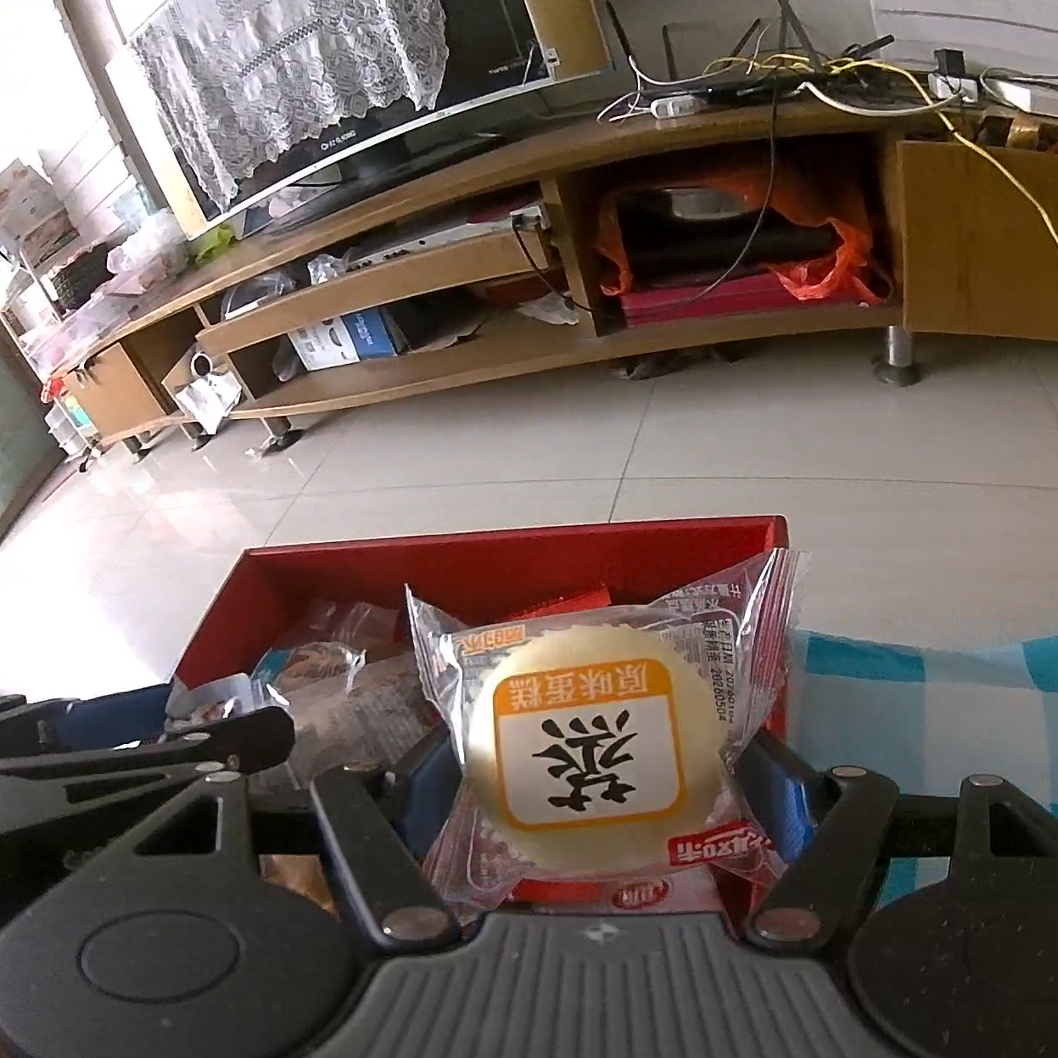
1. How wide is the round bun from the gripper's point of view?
~46 millimetres
